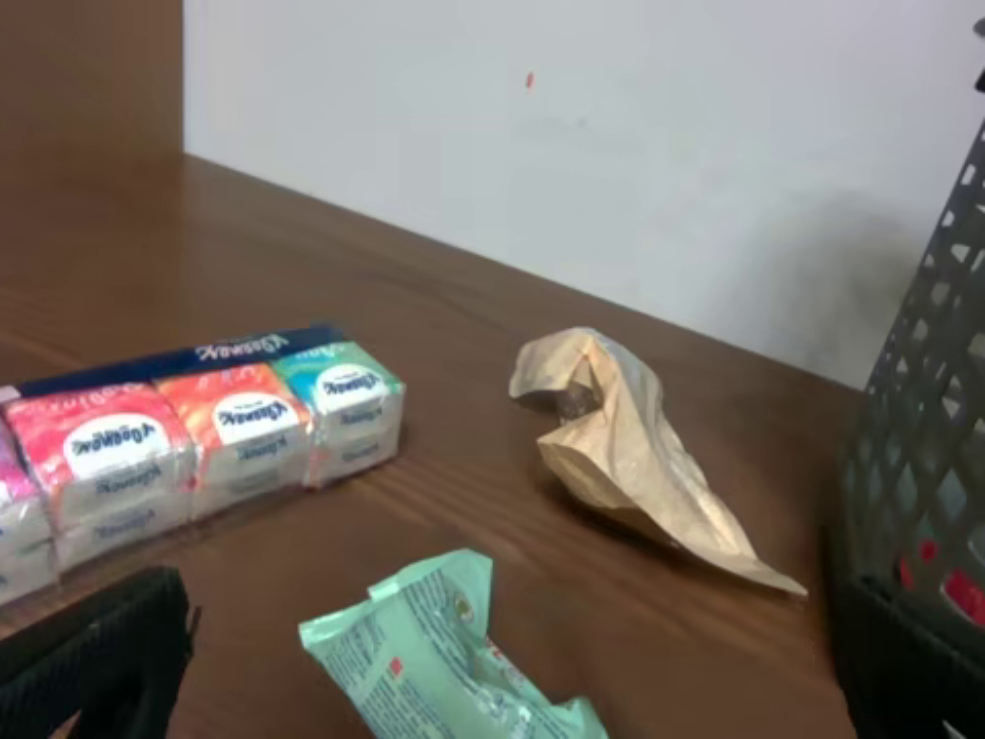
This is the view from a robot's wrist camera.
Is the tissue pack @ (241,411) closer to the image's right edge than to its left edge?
No.

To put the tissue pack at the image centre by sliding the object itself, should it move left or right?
Right.

